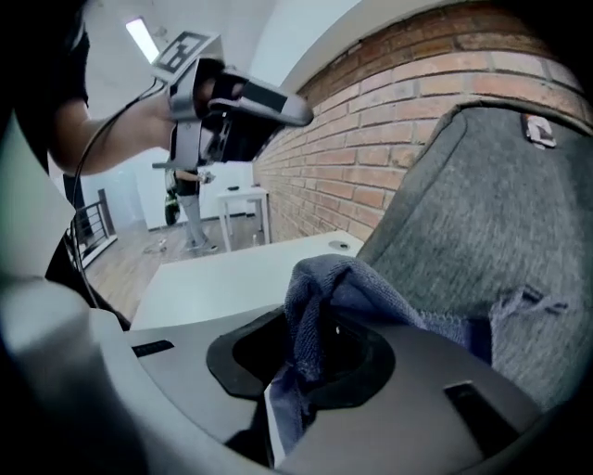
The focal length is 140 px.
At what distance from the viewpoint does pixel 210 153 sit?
133 mm

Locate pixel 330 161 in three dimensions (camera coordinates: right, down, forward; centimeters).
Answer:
(11.0, -30.0, 52.1)

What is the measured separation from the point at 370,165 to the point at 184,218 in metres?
3.70

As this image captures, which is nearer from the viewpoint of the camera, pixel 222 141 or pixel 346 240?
pixel 222 141

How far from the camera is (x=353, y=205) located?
456 mm

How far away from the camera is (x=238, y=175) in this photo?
2.78 m

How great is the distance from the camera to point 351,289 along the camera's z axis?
0.306 feet

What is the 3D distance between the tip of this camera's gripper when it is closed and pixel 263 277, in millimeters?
197

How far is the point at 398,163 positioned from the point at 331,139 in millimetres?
312

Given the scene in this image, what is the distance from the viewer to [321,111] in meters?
0.50

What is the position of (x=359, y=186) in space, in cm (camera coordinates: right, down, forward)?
(18.0, -16.1, 41.7)

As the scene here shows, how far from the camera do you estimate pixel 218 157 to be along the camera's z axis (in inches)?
6.02

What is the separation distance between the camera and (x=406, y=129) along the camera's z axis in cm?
23.9

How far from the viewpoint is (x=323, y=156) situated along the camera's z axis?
54.9cm

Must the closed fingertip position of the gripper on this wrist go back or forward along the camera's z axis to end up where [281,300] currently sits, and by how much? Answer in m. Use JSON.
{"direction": "forward", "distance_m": 0.128}

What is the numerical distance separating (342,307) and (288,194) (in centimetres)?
97.5

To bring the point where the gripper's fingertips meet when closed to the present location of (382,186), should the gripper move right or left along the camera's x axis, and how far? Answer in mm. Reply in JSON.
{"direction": "right", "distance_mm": 225}

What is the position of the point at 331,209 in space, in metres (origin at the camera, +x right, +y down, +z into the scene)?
(0.118, -0.113, 0.571)

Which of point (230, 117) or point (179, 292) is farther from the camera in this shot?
point (179, 292)

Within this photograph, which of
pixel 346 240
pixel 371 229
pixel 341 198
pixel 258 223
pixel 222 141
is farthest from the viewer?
pixel 258 223

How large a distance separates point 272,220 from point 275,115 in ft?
4.83

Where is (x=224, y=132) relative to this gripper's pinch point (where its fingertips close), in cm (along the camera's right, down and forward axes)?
(-8.6, -17.7, 2.5)

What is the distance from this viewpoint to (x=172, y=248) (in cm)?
190.6

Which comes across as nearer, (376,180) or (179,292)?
(179,292)

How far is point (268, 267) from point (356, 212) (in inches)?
12.93

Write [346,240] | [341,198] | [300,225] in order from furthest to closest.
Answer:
1. [300,225]
2. [341,198]
3. [346,240]

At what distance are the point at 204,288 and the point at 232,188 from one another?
175.6 cm
